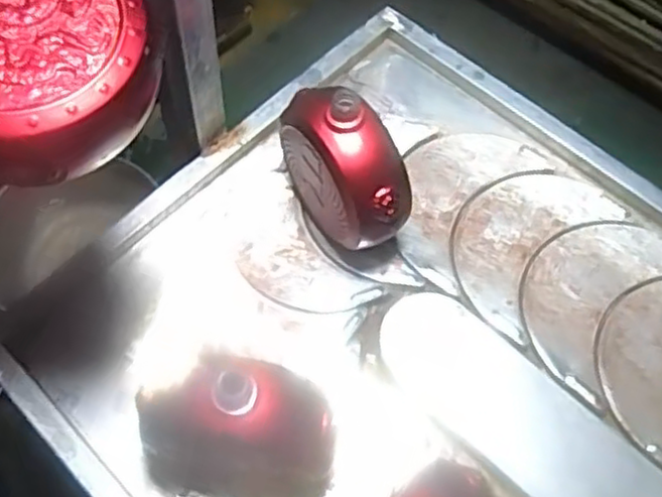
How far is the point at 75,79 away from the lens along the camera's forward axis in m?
0.34

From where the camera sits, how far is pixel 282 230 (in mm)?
681

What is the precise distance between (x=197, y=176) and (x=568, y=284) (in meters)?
0.35

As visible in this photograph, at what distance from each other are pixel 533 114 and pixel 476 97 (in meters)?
0.06

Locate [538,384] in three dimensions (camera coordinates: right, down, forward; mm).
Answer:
(168, 110, 611)

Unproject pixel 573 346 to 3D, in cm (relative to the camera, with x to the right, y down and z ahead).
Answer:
(20.6, 8.2, 64.1)

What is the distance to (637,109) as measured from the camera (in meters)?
1.62

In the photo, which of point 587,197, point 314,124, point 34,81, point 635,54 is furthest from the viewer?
point 635,54

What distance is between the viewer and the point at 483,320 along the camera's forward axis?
63.9cm

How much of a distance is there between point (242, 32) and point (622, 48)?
0.81m

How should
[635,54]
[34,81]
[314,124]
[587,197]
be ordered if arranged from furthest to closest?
1. [635,54]
2. [587,197]
3. [314,124]
4. [34,81]

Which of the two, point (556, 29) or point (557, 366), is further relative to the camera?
point (556, 29)

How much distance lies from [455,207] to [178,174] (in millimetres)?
266

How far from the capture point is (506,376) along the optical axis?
2.007 ft

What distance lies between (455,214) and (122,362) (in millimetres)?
334

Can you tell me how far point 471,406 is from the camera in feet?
1.96

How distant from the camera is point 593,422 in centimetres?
60.4

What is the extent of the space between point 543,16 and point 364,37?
3.283 feet

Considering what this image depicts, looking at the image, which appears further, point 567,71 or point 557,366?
point 567,71

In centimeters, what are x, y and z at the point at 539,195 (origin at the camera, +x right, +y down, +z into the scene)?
(19.9, -5.2, 70.7)

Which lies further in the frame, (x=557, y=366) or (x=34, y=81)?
(x=557, y=366)

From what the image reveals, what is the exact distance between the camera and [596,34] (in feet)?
5.10

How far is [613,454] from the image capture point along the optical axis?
1.941 feet
